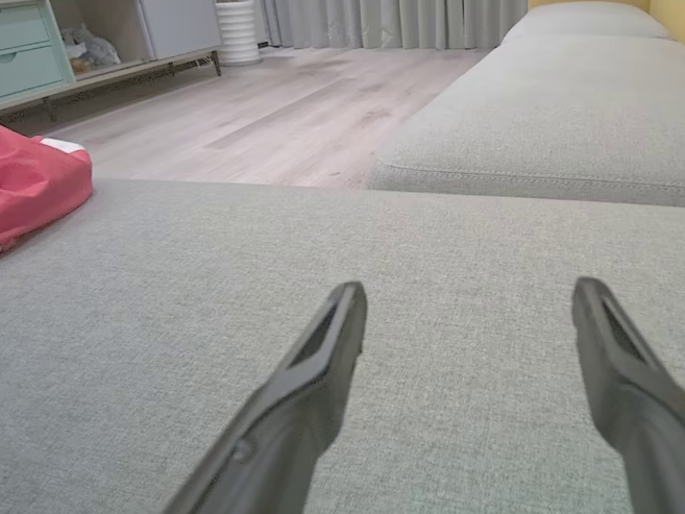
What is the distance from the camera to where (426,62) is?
3.13 meters

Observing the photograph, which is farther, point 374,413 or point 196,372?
point 196,372

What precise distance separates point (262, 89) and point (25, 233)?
2.48 metres

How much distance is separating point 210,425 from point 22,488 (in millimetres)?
73

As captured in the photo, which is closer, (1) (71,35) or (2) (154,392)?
(2) (154,392)

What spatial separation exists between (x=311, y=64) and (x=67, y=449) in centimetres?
339.6

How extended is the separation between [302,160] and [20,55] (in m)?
1.21

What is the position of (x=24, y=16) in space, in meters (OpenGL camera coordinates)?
(-1.156, 0.892, -2.149)

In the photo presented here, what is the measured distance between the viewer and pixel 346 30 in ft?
12.56

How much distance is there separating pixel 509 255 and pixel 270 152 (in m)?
1.61

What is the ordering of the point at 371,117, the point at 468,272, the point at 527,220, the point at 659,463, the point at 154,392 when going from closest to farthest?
the point at 659,463 < the point at 154,392 < the point at 468,272 < the point at 527,220 < the point at 371,117

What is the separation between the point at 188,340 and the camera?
290mm

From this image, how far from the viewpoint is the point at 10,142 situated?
0.46 metres

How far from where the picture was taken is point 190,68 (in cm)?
343.9

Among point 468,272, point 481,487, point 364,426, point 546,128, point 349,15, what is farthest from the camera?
point 349,15

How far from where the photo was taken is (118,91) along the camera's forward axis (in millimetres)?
2982

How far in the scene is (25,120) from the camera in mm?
2516

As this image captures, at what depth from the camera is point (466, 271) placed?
305 mm

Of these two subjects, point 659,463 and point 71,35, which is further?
point 71,35

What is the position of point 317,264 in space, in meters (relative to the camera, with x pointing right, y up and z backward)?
(-0.015, -0.005, -0.338)

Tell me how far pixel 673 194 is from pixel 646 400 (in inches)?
21.26

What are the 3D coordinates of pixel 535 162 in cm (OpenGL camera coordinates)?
(22.3, 11.2, -57.1)

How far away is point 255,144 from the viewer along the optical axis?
194.7 cm
